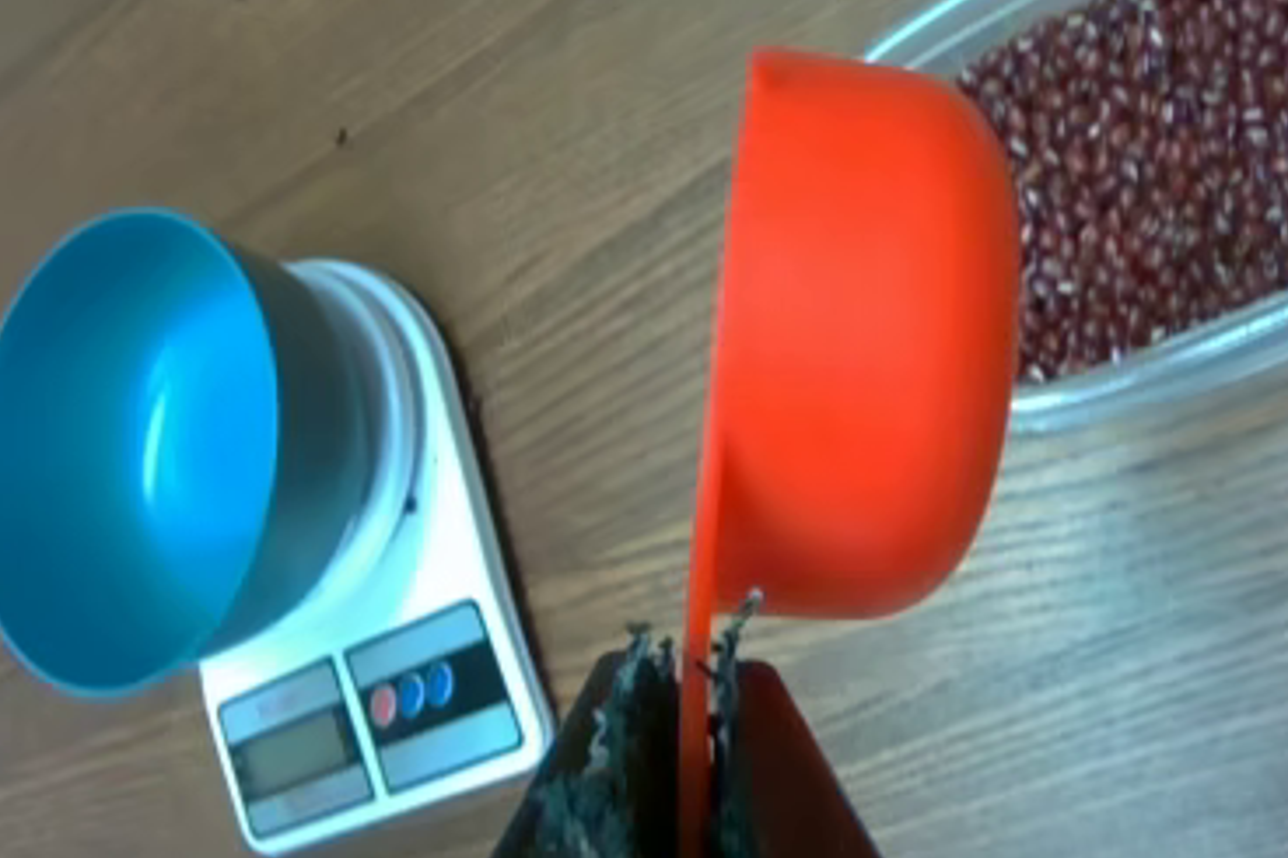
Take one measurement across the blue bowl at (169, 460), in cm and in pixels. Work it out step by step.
Actual size ≈ 16.7 cm
Edges: (48, 678), (258, 258)
Size in pixels = sqrt((258 - 48)^2 + (678 - 258)^2) = 470 px
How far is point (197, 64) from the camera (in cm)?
56.1
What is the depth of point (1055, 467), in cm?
34.5
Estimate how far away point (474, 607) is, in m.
0.408
